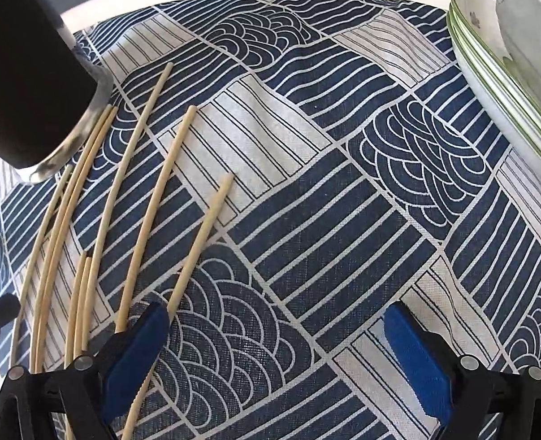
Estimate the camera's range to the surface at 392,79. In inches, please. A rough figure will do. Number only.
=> 6
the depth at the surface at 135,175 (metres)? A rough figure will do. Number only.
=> 0.14
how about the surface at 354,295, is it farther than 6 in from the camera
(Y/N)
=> N
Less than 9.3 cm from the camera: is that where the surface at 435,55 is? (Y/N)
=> N
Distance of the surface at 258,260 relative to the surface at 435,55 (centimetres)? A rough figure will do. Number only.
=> 21
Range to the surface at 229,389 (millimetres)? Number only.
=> 107
